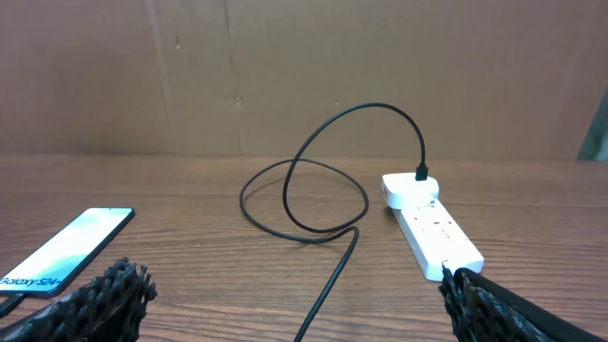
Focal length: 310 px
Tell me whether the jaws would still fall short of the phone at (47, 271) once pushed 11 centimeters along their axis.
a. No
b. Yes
b
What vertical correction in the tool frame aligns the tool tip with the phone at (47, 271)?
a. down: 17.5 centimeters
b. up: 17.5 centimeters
a
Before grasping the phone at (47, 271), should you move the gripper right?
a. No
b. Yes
a
